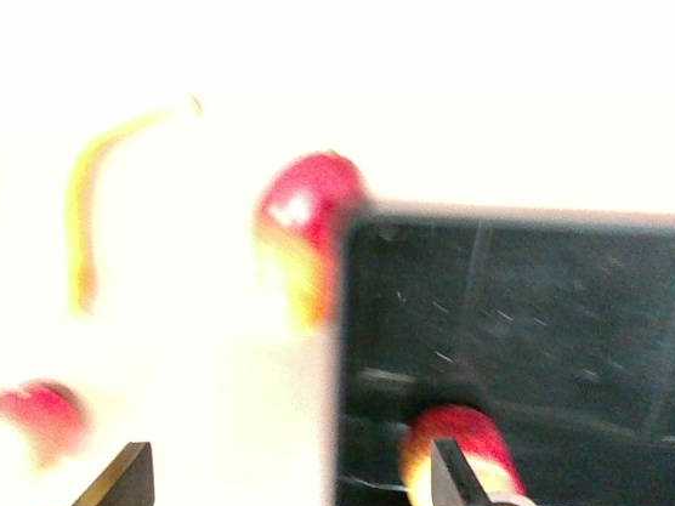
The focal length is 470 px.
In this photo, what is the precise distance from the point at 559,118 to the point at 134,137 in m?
0.264

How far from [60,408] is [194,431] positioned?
0.340 feet

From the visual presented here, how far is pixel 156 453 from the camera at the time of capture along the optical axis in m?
0.376

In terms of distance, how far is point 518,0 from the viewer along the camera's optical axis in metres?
0.265

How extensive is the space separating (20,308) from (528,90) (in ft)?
1.283

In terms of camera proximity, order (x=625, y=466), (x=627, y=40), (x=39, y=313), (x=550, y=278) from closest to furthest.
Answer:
(x=627, y=40)
(x=550, y=278)
(x=625, y=466)
(x=39, y=313)

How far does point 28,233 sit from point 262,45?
0.718 ft

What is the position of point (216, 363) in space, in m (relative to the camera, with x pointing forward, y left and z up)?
(0.346, 0.090, -0.083)

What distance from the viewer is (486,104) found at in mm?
280

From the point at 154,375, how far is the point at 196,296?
0.256 feet

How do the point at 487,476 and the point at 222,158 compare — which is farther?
the point at 222,158

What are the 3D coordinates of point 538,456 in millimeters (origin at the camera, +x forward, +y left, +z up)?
(333, -144, -146)

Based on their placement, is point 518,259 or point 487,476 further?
point 518,259

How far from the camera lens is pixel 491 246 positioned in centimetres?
29.9

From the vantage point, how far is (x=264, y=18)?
28.3cm

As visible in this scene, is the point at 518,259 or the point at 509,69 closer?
the point at 509,69

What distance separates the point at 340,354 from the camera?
0.331 meters

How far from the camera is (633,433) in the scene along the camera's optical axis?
32.0 centimetres

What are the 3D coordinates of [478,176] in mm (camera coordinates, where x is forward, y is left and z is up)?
(290, -86, 46)

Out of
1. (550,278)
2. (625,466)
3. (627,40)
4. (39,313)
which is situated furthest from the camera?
(39,313)

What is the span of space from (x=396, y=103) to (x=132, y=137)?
0.566 ft

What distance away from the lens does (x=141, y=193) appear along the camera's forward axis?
0.318 m

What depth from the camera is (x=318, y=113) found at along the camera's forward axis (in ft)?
0.960
